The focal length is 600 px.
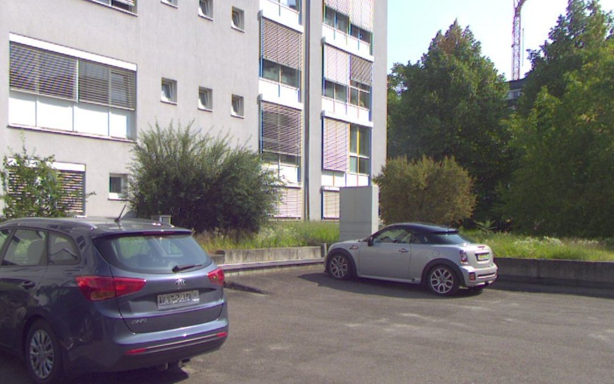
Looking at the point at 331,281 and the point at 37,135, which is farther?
the point at 37,135

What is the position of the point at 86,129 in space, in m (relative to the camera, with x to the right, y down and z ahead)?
(-6.27, -1.75, 16.56)

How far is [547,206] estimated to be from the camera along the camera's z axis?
22245mm

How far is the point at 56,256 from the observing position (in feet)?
17.3

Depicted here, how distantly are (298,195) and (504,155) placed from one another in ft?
61.8

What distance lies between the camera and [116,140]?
17190 mm

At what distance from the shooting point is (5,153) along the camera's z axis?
47.0 feet

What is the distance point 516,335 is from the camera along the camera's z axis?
8.26 m

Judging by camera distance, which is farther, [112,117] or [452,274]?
[112,117]

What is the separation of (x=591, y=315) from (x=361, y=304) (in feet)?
11.4

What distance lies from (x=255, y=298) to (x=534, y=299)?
5062mm

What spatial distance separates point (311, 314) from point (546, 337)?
10.4 feet

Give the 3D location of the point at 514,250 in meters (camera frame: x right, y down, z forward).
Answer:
(4.66, 1.30, 14.60)

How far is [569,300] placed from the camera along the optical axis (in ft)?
38.4

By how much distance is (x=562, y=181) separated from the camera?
2136 cm

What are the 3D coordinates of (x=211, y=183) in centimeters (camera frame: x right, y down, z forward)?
(-223, -19, 1385)

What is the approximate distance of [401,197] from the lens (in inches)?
967

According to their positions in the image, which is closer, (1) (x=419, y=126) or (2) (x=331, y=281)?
(2) (x=331, y=281)

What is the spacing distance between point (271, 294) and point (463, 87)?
2977 cm

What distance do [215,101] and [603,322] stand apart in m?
14.6

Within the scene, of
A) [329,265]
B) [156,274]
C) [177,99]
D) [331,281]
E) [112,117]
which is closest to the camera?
[156,274]

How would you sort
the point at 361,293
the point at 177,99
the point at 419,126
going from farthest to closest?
the point at 419,126 > the point at 177,99 > the point at 361,293

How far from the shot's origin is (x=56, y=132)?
612 inches
